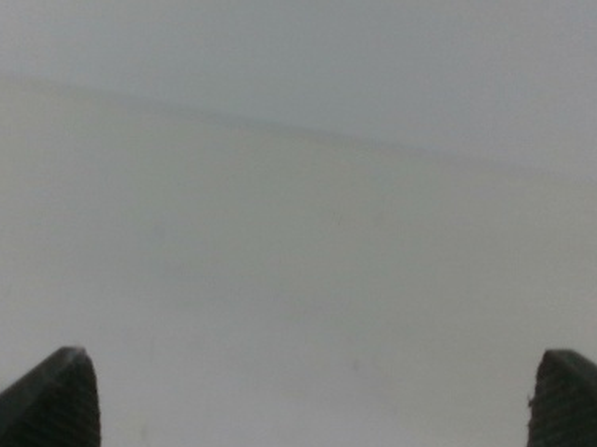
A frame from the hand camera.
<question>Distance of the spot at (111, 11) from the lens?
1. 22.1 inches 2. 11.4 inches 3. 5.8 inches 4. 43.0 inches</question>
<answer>1</answer>
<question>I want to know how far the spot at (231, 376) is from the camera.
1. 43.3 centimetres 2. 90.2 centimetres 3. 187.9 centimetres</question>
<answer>1</answer>
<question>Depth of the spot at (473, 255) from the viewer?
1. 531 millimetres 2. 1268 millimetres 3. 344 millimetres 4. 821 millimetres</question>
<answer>1</answer>
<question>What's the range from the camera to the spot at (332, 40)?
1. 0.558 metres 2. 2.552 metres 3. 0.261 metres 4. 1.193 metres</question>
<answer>1</answer>
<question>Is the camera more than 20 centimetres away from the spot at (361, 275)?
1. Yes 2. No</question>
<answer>1</answer>
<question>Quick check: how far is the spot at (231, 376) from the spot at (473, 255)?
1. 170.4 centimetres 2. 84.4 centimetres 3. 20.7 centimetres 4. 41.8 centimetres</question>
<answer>3</answer>
